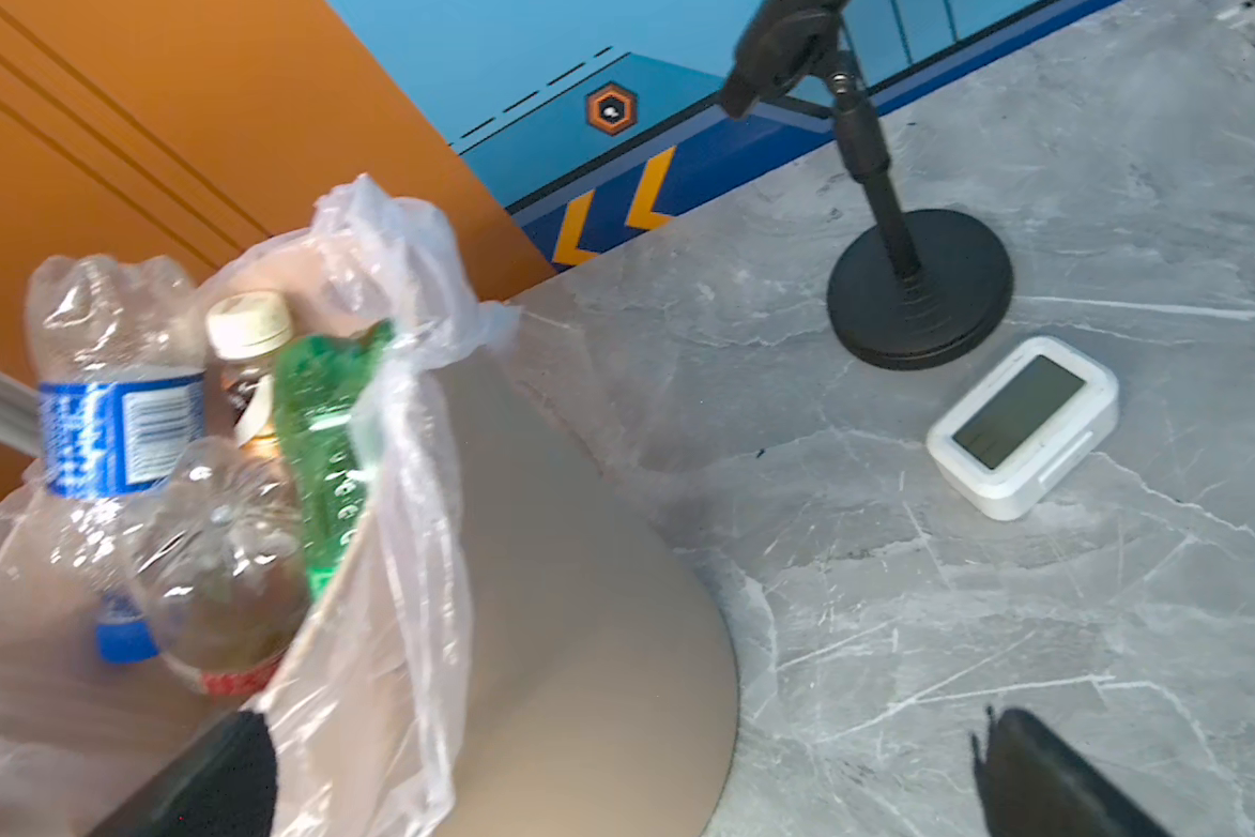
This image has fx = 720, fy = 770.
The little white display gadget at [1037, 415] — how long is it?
9.2 centimetres

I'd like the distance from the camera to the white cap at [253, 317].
30.9 centimetres

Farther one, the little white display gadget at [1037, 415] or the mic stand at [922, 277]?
the mic stand

